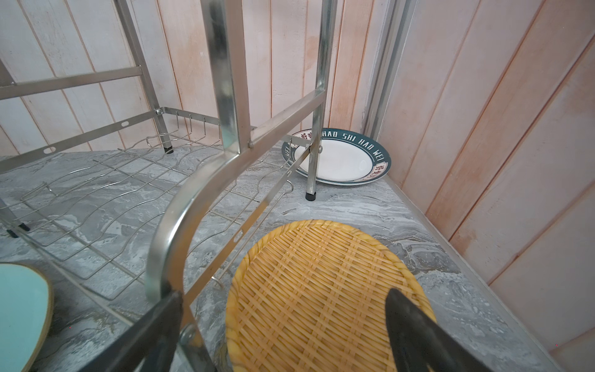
To reach the teal-banded white plate at (354, 159), the hand has to go right.
The lateral offset of the orange woven plate at (315, 278) from the gripper fingertips is 2.9 cm right.
The along-axis distance from the fingertips to the teal-banded white plate at (354, 159) works out to 33.1 cm.
Along where the gripper points, the separation between its tips and the orange woven plate at (315, 278) is 9.1 cm.
